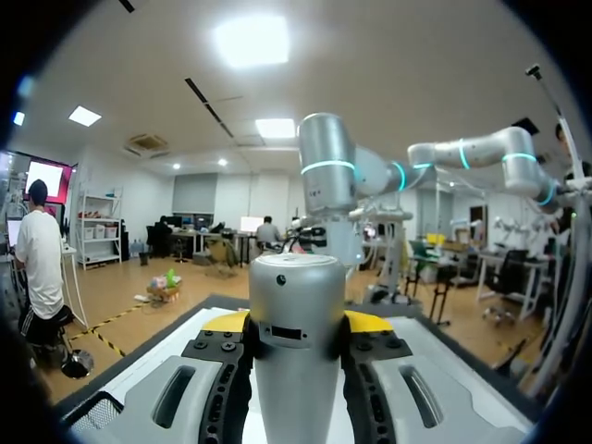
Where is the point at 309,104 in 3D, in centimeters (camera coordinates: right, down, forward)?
(11.6, -166.9, 225.5)

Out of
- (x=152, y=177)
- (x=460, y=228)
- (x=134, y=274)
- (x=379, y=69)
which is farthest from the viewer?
(x=152, y=177)

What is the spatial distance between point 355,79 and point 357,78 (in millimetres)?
26

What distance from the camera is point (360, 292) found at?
9.737 feet

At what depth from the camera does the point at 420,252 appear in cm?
200.5

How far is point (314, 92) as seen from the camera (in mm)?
1950

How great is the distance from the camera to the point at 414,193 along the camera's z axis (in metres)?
4.27

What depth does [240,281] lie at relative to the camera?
3294 mm

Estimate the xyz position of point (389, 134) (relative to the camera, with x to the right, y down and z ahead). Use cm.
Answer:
(149.2, -158.5, 276.9)

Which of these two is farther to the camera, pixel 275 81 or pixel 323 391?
pixel 275 81

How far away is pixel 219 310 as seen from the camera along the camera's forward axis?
48.3 centimetres

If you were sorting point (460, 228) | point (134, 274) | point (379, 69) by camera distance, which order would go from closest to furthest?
point (379, 69)
point (134, 274)
point (460, 228)

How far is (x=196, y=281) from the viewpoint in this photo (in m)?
2.90

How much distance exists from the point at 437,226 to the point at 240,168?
5117 millimetres

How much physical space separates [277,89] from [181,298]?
2919mm

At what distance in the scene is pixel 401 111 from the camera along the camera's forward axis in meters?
2.05

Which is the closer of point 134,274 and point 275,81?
point 275,81

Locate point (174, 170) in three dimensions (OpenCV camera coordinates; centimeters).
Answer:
(-359.3, -166.4, 456.0)

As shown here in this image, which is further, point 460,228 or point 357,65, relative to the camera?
point 460,228

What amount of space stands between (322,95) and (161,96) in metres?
2.12

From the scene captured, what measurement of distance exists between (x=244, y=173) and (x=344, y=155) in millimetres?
5019

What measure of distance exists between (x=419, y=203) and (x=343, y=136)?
4778 mm

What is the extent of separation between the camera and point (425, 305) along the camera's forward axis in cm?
214.8
